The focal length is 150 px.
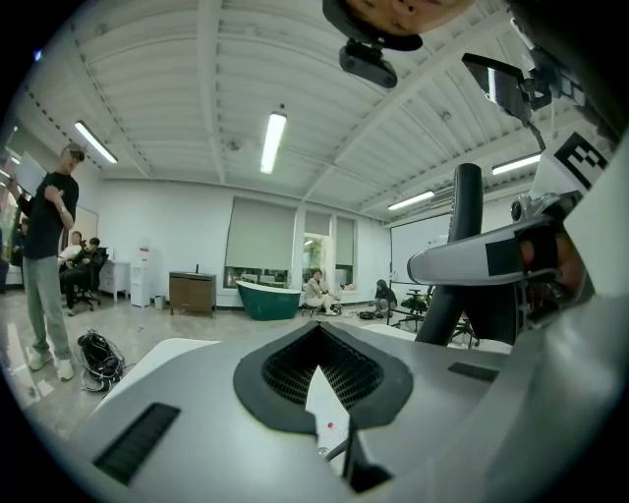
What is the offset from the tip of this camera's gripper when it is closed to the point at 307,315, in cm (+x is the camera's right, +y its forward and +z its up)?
(-21.5, 275.7, -130.1)

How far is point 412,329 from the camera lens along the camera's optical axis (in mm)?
2066

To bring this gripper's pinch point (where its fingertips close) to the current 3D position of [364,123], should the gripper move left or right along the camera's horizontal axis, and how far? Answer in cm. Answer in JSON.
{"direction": "right", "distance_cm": 56.5}

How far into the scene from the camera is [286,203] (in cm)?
343.6

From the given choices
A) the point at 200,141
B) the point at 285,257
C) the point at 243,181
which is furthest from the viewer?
the point at 285,257

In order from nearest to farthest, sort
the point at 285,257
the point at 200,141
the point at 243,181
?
1. the point at 200,141
2. the point at 243,181
3. the point at 285,257

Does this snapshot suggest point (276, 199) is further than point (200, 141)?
Yes

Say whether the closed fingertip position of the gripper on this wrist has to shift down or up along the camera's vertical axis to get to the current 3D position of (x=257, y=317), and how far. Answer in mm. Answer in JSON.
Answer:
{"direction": "down", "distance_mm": 1156}

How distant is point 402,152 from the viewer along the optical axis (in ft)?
6.26

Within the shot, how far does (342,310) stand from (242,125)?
3913 millimetres

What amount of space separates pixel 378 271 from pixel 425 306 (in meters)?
2.45

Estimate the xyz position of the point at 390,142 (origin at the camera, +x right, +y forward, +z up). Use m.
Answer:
(1.068, 1.759, 1.558)

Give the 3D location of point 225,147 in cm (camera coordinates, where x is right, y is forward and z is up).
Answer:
(-147.4, 188.4, 163.9)

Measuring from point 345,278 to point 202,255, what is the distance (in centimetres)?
352.2

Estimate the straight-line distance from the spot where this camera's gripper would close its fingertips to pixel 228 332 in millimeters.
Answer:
2351

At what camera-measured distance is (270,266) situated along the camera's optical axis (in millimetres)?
3272

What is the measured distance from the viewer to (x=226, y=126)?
4.868 ft

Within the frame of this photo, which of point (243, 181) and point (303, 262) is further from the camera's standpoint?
point (303, 262)

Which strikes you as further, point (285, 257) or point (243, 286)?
point (285, 257)

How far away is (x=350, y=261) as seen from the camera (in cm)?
411.9

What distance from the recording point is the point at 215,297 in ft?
8.12

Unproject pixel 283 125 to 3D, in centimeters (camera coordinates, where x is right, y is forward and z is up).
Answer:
(-36.4, 130.5, 134.5)

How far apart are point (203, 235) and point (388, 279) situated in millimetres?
5277

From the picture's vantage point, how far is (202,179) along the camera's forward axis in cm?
245.2

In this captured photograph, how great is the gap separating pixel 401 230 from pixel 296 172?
84.96 inches

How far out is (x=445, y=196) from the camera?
8.329 feet

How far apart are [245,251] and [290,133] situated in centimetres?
242.4
